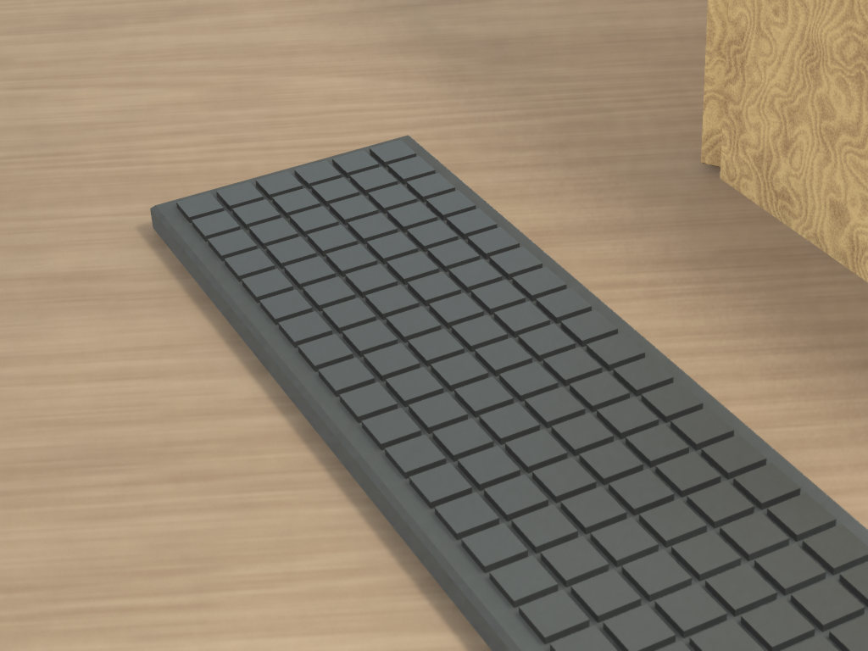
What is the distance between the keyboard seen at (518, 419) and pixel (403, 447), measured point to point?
0.044 m
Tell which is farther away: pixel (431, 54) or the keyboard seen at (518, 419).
pixel (431, 54)
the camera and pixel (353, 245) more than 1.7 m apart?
no
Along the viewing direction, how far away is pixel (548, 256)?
0.734 m
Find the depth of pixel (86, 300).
0.748 m
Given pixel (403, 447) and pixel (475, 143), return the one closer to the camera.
pixel (403, 447)
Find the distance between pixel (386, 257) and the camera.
0.734 m
